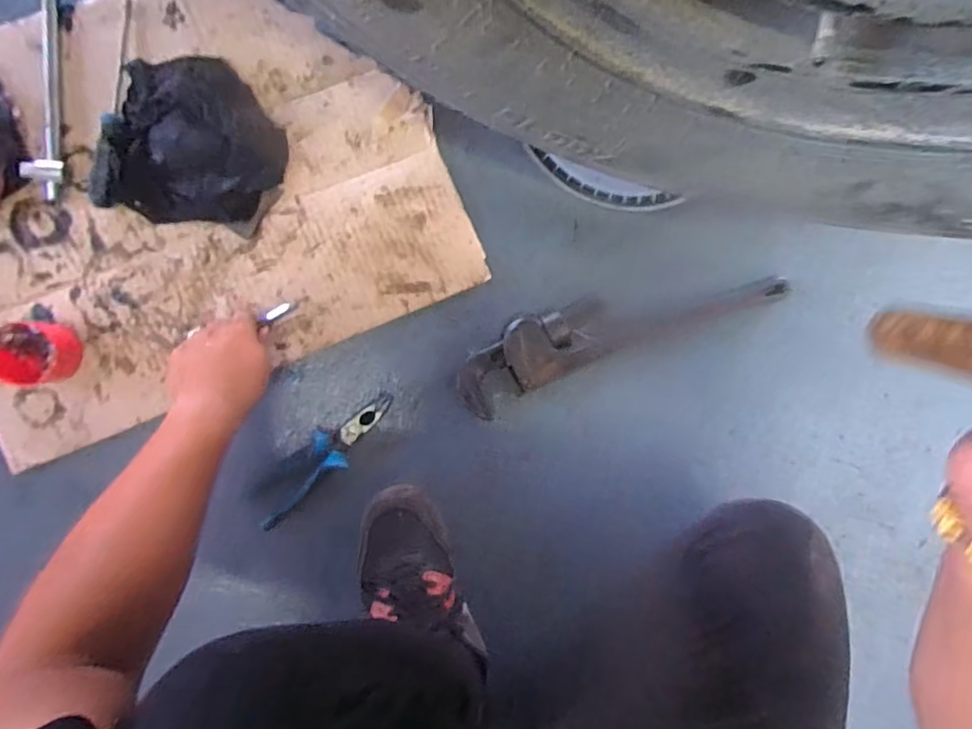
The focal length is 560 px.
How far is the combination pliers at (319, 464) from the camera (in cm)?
66.0
